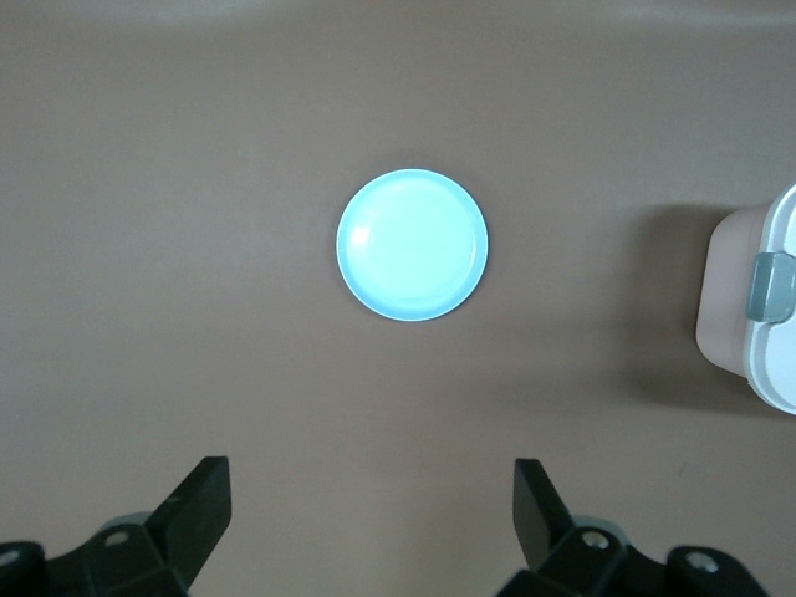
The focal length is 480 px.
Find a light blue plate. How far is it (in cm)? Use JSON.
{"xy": [413, 241], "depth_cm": 60.4}
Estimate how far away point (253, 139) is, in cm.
60.6
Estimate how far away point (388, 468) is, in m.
0.633
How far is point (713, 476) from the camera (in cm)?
62.1
